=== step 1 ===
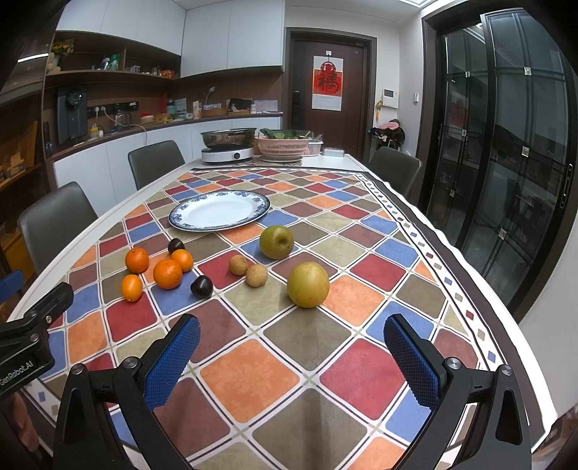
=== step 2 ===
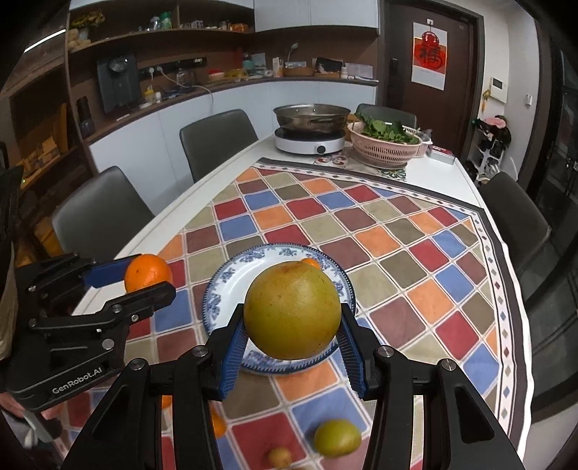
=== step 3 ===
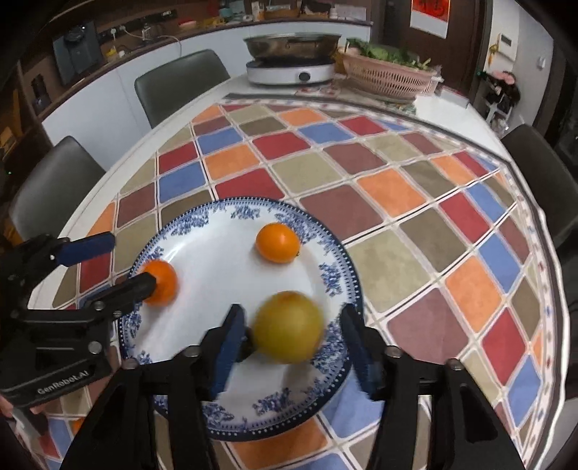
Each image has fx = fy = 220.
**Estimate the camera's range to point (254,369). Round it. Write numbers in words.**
Fourteen centimetres.

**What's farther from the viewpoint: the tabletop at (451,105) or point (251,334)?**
The tabletop at (451,105).

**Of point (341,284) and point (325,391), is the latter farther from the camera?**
Nope.

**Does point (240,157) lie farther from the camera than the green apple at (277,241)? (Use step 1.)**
Yep.

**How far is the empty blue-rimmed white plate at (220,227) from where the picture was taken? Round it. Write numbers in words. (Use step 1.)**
Thirty-seven centimetres.

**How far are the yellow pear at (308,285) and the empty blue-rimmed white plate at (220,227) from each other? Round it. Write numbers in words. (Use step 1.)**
Twenty-two centimetres.

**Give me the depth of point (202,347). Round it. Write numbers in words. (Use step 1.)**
Nineteen centimetres.

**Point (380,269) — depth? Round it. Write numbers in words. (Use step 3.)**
Nineteen centimetres.

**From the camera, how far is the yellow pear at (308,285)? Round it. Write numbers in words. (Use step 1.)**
Twenty-three centimetres.

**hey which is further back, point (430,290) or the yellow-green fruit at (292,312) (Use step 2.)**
Point (430,290).

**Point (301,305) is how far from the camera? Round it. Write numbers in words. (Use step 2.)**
Eight centimetres.

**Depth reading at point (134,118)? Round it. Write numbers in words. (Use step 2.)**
Sixty-eight centimetres.

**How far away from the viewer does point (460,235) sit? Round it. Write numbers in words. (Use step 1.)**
One hundred twenty-four centimetres.

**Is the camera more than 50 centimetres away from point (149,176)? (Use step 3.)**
Nope.

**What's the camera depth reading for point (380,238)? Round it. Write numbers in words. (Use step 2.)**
Forty centimetres.

